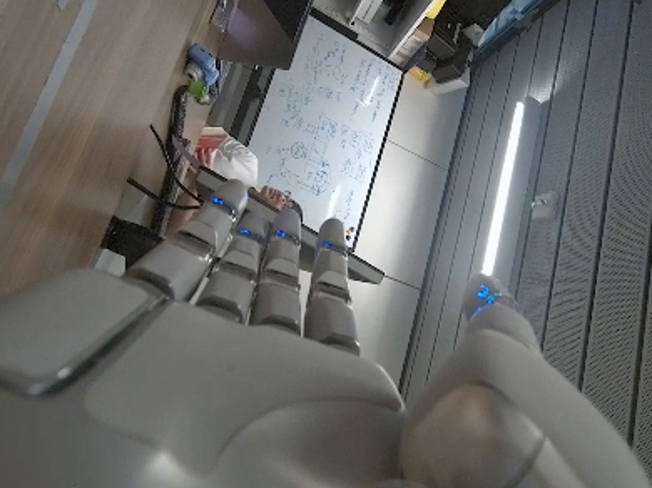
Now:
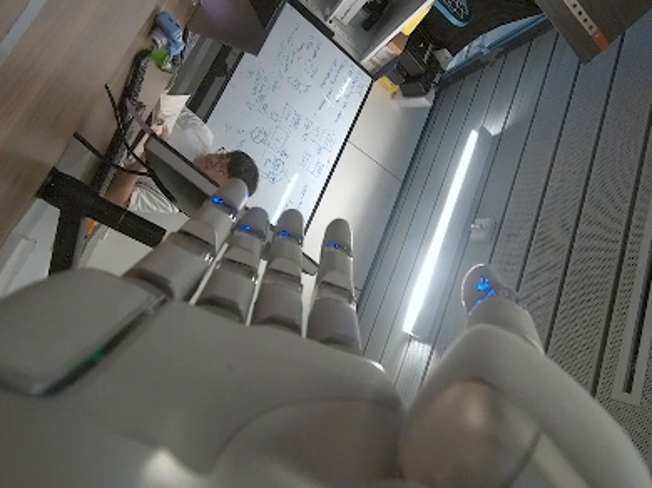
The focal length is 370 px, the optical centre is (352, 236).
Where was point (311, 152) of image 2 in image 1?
[352, 158]
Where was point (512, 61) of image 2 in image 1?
[551, 20]
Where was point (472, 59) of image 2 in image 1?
[505, 28]
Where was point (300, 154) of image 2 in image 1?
[341, 162]
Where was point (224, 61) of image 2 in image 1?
[256, 84]
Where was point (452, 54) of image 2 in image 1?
[483, 27]
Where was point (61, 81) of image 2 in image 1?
[107, 127]
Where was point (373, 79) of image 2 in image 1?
[404, 71]
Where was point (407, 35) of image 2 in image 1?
[432, 19]
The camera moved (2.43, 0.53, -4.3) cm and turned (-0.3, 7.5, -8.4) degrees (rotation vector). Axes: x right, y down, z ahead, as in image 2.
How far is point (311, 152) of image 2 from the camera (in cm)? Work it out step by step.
Match in image 1: (352, 158)
Lens distortion: small, but non-square pixels can throw off triangulation
Depth ≈ 230.8 cm
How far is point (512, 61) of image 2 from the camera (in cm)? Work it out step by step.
Match in image 1: (551, 20)
Lens distortion: small, but non-square pixels can throw off triangulation
Depth ≈ 255.7 cm
